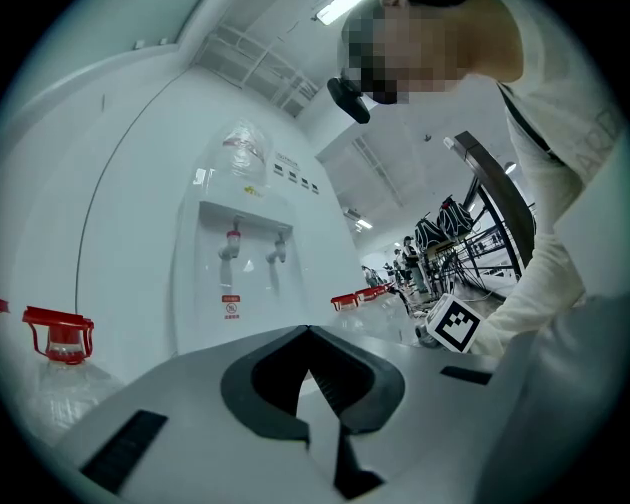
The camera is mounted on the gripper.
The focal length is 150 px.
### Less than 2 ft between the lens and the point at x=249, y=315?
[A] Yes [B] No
A

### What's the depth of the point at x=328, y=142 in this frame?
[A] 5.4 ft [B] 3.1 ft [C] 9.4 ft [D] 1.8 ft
A

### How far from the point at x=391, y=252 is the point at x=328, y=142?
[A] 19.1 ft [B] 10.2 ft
A

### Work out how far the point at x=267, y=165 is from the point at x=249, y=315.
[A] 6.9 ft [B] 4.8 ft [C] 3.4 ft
C

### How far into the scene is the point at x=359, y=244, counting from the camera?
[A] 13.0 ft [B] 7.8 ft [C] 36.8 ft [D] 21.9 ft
D

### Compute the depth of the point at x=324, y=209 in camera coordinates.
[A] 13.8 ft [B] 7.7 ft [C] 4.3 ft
C

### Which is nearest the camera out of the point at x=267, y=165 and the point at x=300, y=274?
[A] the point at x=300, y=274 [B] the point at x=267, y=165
A

